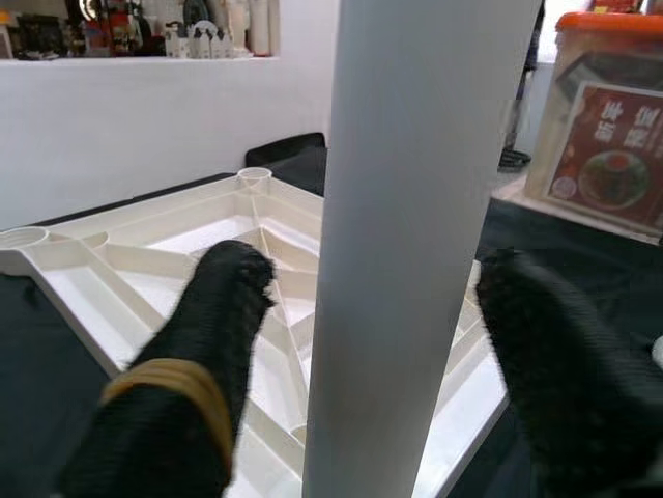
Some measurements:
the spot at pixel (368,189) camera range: 3.1 inches
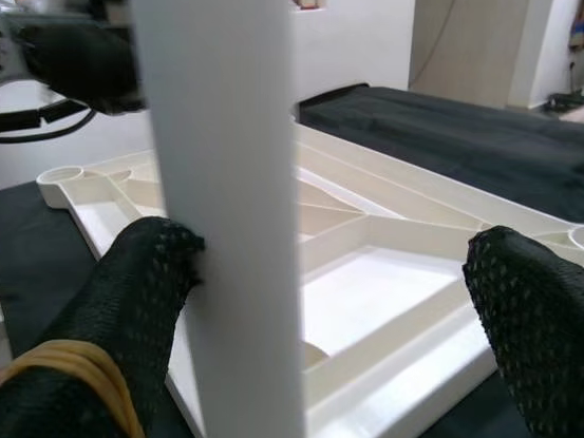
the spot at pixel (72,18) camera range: 9.4 inches
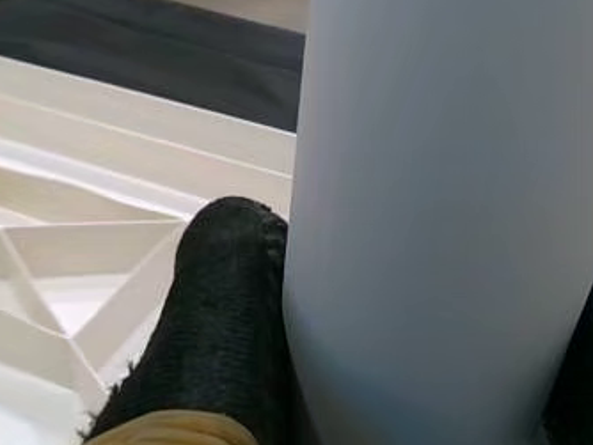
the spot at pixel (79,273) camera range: 14.5 inches
